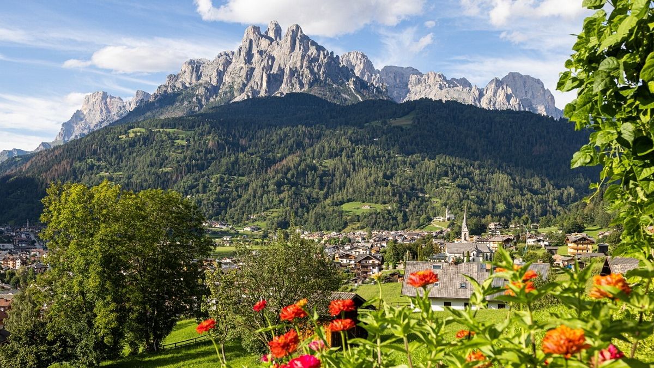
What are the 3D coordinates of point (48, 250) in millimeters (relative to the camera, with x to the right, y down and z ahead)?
(-16585, 3963, 25828)

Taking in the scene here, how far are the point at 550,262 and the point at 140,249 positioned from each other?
67.5m

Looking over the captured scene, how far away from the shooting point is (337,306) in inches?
133

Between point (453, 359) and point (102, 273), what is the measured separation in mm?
25178

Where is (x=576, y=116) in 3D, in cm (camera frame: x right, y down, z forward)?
(220, -59, 381)

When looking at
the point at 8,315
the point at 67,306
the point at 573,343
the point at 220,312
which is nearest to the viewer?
the point at 573,343

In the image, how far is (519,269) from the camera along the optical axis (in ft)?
6.89

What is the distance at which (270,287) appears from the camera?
1856cm

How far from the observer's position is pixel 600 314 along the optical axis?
185cm

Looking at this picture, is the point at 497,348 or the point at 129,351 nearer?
the point at 497,348

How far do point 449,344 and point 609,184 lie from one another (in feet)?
8.74

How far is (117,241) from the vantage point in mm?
24516

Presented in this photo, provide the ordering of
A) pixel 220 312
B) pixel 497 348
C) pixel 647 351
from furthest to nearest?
pixel 220 312
pixel 647 351
pixel 497 348

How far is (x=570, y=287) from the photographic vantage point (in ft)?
6.68

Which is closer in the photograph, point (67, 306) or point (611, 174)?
point (611, 174)

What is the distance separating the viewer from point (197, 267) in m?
28.9

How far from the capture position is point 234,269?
19625 millimetres

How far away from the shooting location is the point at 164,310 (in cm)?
2698

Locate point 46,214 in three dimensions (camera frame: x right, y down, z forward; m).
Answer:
(-16.52, 1.80, 25.53)

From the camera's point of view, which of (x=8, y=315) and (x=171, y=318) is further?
(x=8, y=315)

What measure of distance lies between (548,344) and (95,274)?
2554 cm

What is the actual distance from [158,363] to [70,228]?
9.15 meters

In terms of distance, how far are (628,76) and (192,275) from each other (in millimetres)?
28018
